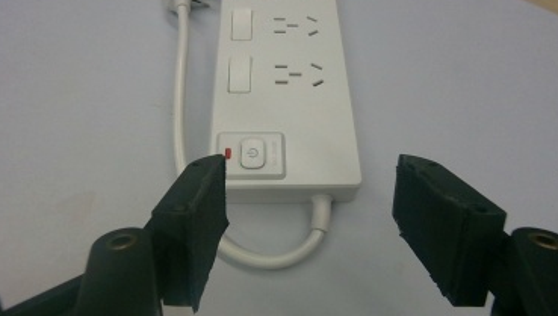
1. Can you tell how far point (410, 100) is from the camera, in centimetres? A rough figure will do.
~23 centimetres
2. Locate a power button with one point.
(251, 153)
